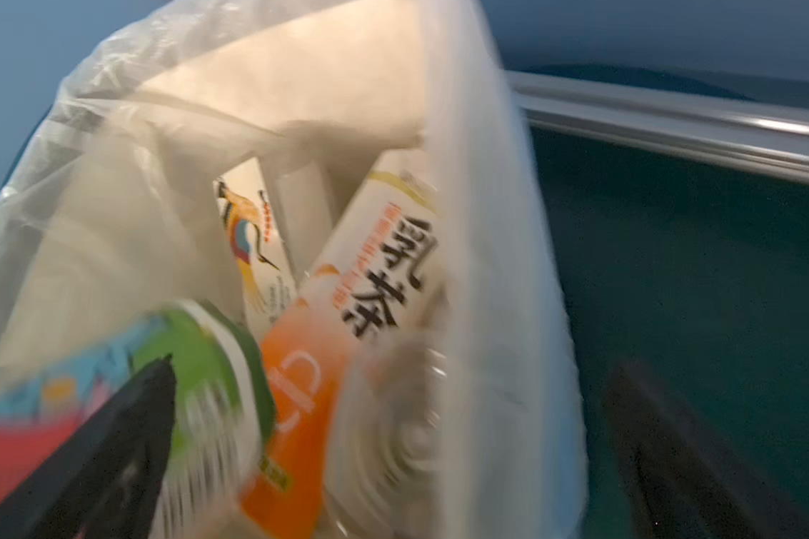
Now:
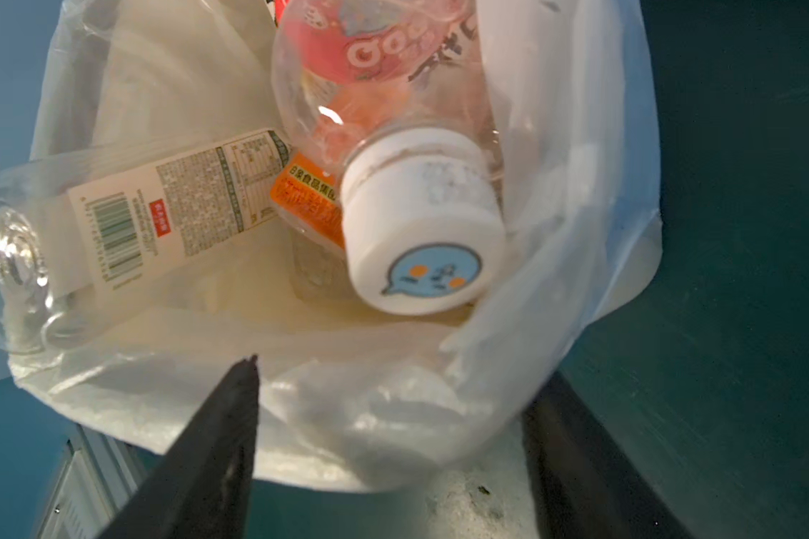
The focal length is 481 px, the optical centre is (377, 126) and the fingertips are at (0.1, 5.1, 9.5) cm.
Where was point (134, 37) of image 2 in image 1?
[71, 226]
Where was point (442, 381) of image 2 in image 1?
out of view
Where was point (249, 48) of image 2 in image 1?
[189, 234]
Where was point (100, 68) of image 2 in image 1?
[27, 261]
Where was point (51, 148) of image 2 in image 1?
out of view
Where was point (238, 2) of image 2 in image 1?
[188, 187]
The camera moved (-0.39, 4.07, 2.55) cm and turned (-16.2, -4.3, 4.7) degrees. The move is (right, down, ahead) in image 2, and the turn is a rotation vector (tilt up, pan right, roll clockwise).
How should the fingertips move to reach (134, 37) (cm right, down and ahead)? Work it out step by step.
Same point in image 1: (71, 226)
Lens distortion: small, but non-square pixels can throw off triangulation
Estimated depth ≈ 25.3 cm
Right of the camera ≈ -12.8 cm
Down from the camera ≈ -4.4 cm
Offset = (right, down, depth) − fingertips = (-12.8, -4.4, 25.3) − (0.1, 5.1, 9.5) = (-12.9, -9.5, 15.8) cm
Between the fingers? no
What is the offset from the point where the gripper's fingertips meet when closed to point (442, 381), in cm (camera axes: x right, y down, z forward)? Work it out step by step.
Same point in image 1: out of view, so can't triangulate
Estimated depth ≈ 8.7 cm
Right of the camera ≈ 1.2 cm
Down from the camera ≈ 4.3 cm
Offset = (right, down, depth) − fingertips = (1.2, 4.3, 8.7) − (0.1, 5.1, 9.5) = (1.1, -0.8, -0.8) cm
Between the fingers? maybe
